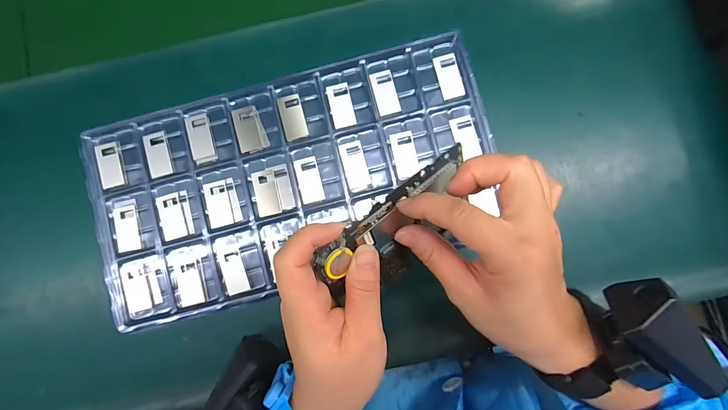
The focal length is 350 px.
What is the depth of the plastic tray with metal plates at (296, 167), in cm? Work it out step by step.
Edges: (97, 234), (490, 127)
True span ≈ 40.1 cm
Span in pixels = √((490 − 97)² + (234 − 127)²) = 407 px
Distance = focal length × true span ÷ span in pixels = 350 × 40.1 ÷ 407 = 34.5 cm
